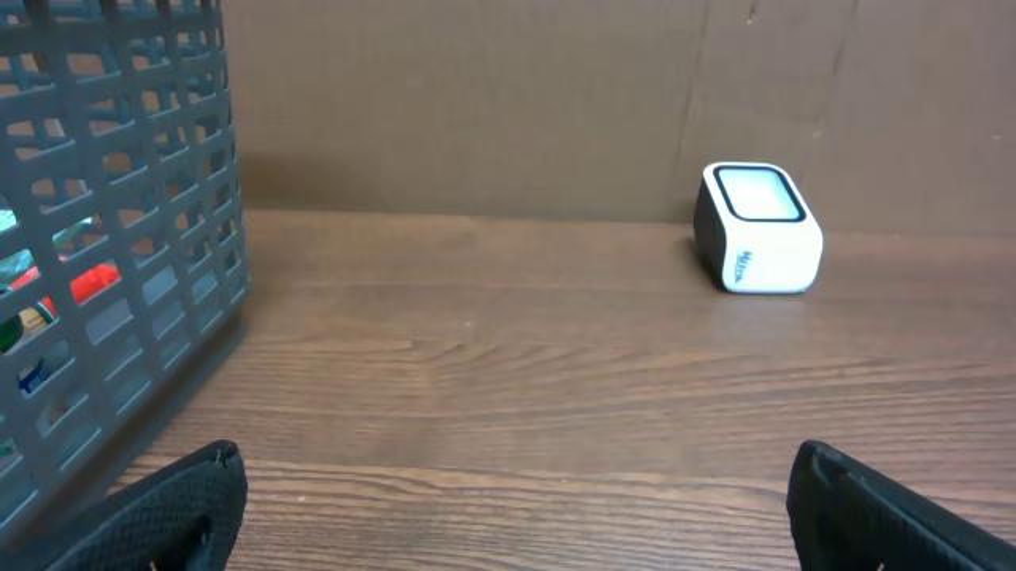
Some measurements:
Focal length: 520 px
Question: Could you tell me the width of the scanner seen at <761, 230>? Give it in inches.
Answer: 4.5 in

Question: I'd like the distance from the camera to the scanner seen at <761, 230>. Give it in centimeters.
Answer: 45.8 cm

